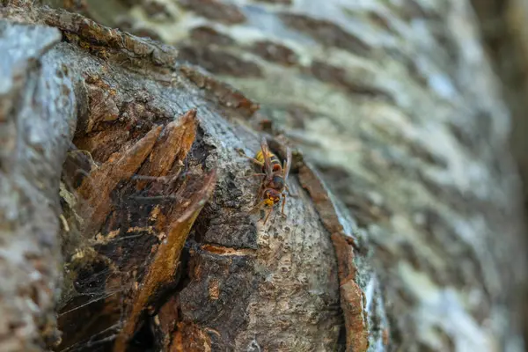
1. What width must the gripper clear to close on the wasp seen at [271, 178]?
About 1.2 cm across.
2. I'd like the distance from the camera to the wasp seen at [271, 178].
Estimated at 26.5 cm.
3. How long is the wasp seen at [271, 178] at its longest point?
I'd say 2.9 cm.
